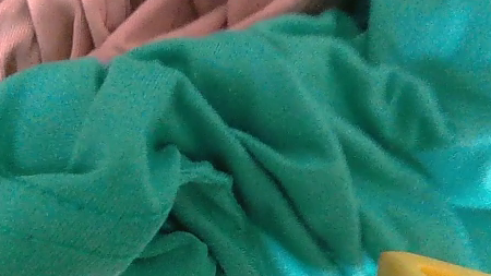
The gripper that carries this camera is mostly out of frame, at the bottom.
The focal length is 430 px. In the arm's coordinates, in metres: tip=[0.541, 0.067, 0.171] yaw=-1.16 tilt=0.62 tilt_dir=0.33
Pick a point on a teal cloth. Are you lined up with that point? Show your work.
Teal cloth: at (227, 179)
Spot straight below the gripper: (241, 272)
Error right in the picture ≈ -0.003 m
Error up in the picture ≈ 0.020 m
Picture right, in the arm's axes = (cos(yaw), sin(yaw)) = (cos(-1.16), sin(-1.16)) = (0.399, -0.917)
Picture up, in the arm's axes = (-sin(yaw), cos(yaw)) = (0.917, 0.399)
Move = error right * picture right + error up * picture up = -0.003 * (0.399, -0.917) + 0.020 * (0.917, 0.399) = (0.017, 0.011) m
Goal = tip + move = (0.541, 0.067) + (0.017, 0.011) = (0.558, 0.078) m
Length of the move = sqrt(0.017^2 + 0.011^2) = 0.02025 m
Lined up (within 0.02 m)? 0.02025 >= 0.02, so no
